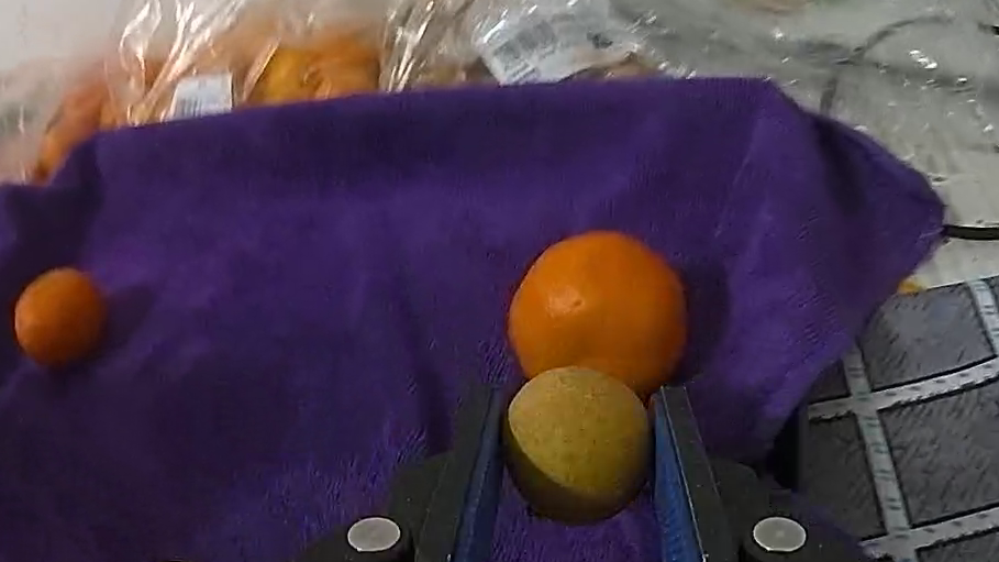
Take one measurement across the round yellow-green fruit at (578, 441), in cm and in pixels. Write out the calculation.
Real size ≈ 2.7 cm
Endpoints: (578, 366), (578, 524)
Size in pixels = 524 - 366 = 158 px
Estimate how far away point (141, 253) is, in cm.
25.2
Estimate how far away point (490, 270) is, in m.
0.210
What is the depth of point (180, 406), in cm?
18.7
